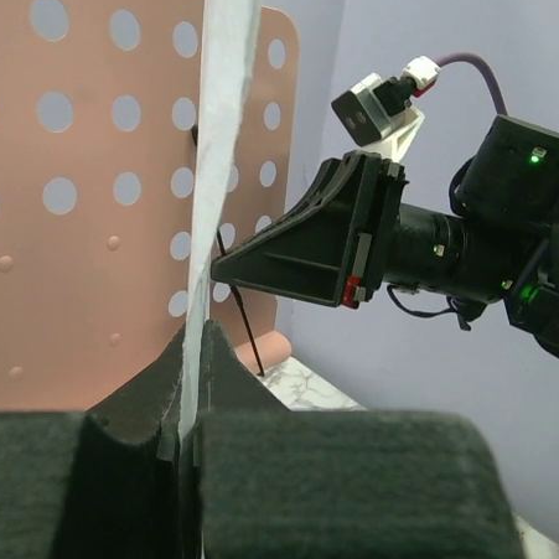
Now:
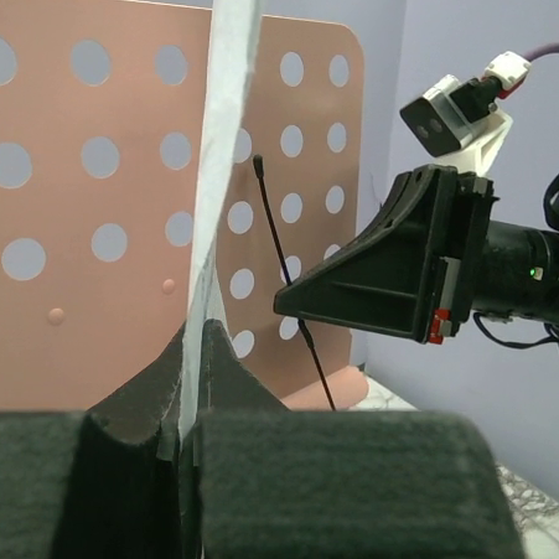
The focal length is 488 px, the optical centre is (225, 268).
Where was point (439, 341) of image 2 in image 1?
[354, 305]
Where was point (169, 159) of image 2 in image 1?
[119, 120]
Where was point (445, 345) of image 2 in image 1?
[356, 324]
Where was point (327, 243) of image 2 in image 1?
[259, 214]
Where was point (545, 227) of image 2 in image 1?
[450, 212]
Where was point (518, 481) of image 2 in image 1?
hidden
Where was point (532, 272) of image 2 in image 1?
[435, 248]
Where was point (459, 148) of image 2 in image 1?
[379, 138]
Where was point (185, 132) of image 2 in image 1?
[135, 95]
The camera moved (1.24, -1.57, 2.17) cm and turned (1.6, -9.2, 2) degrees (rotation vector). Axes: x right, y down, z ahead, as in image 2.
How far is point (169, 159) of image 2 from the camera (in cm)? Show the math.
In image 1: (119, 120)
Lens distortion: small
Corrected for the turn = (119, 120) rotated by (-1.6, 9.2, -2) degrees = (195, 140)
Disparity in x = 195 − 169 = 26 px
Pixels from centre = 195 − 225 = -30 px
Depth = (focal length × move right − pixels from centre × move ahead) / disparity = (488 × 1.24 − (-30) × 2.17) / 26 = (605.12 − (-65.1)) / 26 = 670.22 / 26 = 25.8 cm
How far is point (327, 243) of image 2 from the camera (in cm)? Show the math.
In image 1: (259, 214)
Lens distortion: small
Corrected for the turn = (259, 214) rotated by (-1.6, 9.2, -2) degrees = (337, 224)
Disparity in y = 224 − 243 = -19 px
Pixels from centre = 224 − 268 = -44 px
Depth = (focal length × move down − pixels from centre × move ahead) / disparity = (488 × (-1.57) − (-44) × 2.17) / (-19) = (-766.16 − (-95.48)) / (-19) = -670.68 / (-19) = 35.3 cm
